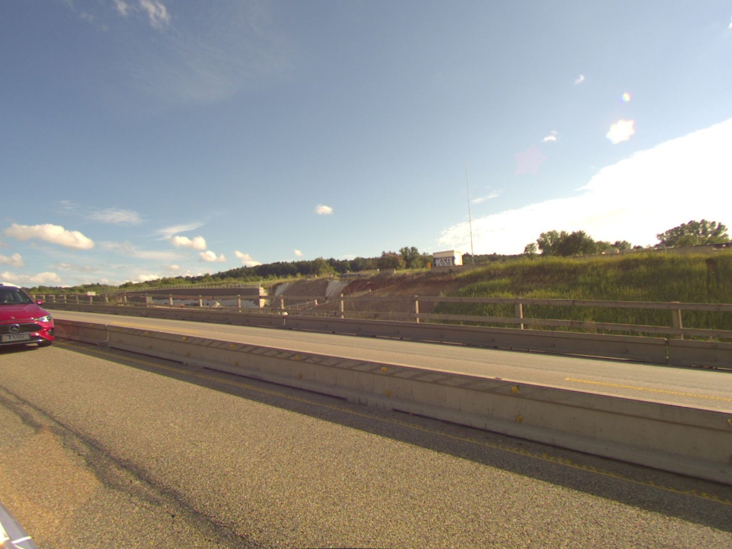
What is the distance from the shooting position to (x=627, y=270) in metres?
43.8

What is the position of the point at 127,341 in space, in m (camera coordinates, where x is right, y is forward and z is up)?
(-5.10, 9.54, -1.38)

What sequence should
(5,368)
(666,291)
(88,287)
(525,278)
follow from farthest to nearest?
(525,278), (666,291), (88,287), (5,368)

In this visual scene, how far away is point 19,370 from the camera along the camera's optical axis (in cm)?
762

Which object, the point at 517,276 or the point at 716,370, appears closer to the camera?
the point at 716,370

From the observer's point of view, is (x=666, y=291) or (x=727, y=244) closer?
(x=666, y=291)

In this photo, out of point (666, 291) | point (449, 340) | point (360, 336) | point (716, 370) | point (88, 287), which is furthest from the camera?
point (666, 291)

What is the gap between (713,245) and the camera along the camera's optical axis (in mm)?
42336

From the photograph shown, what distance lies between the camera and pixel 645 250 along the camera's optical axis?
4974cm

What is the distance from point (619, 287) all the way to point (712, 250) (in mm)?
9050

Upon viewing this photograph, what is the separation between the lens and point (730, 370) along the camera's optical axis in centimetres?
862

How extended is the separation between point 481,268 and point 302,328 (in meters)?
46.7

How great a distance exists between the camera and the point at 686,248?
4363 cm

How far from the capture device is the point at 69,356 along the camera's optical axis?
29.8 ft

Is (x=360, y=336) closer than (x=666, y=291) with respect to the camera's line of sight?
Yes

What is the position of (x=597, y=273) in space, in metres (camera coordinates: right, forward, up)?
(22.31, 45.08, 0.06)

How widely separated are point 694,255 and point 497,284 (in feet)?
57.0

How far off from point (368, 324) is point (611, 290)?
34.7 m

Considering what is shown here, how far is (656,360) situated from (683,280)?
35603 mm

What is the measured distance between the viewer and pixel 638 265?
43.8 metres

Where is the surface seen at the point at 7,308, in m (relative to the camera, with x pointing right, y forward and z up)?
(-8.57, 10.54, -0.79)

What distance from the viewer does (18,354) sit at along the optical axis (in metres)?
9.32

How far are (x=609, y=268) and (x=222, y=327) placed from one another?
132 ft
